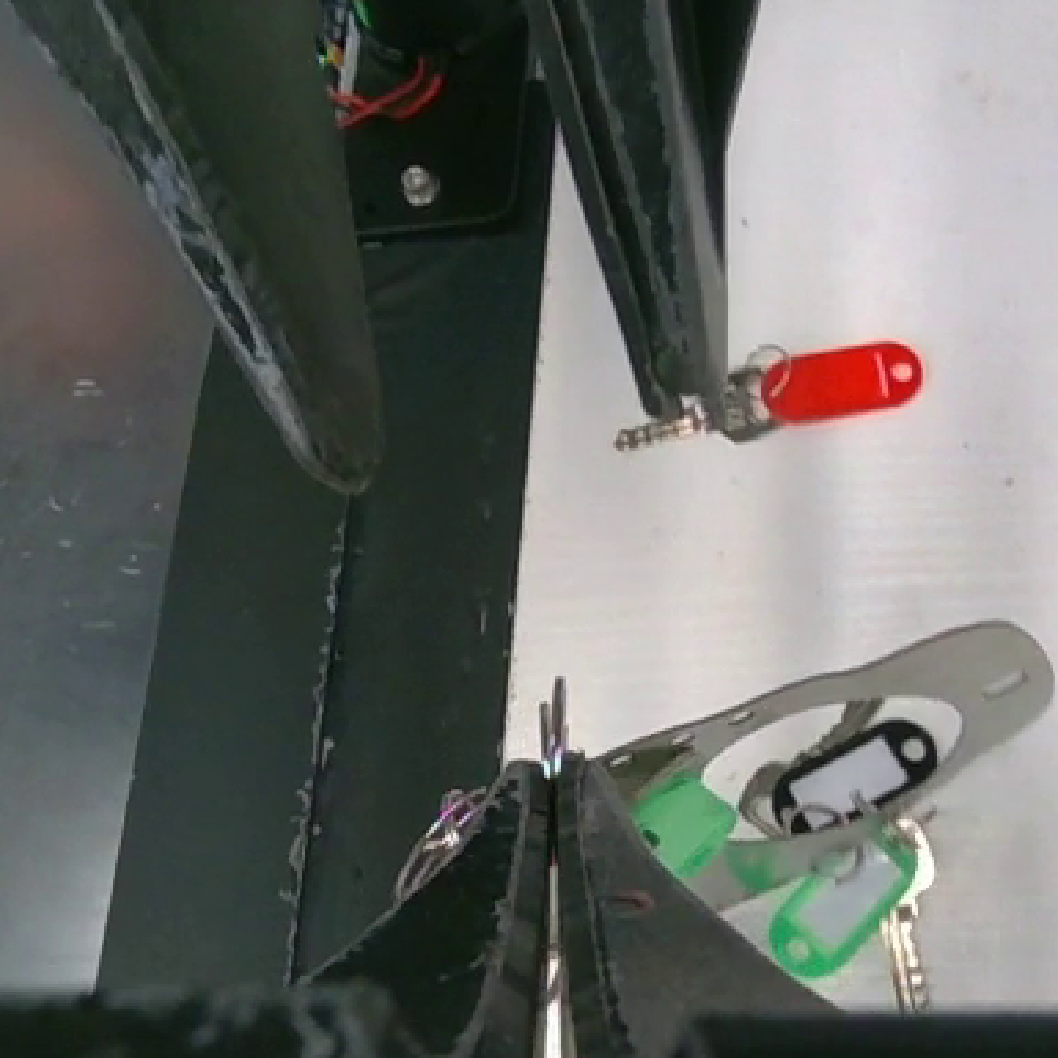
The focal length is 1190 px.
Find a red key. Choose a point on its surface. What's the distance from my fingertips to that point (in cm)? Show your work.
Where the fingertips would meet: at (554, 787), depth ~ 14.9 cm
Red key: at (858, 380), depth ~ 36.1 cm
Forward = object depth - fingertip depth = 36.1 - 14.9 = 21.2 cm
Right of the fingertips ~ 9.1 cm
Down from the fingertips ~ -9.8 cm
Distance = sqrt(forward**2 + right**2 + down**2) = sqrt(21.2**2 + 9.1**2 + (-9.8)**2) = 25.1 cm
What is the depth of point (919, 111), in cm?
38.8
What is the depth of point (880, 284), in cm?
37.3
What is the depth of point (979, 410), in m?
0.353
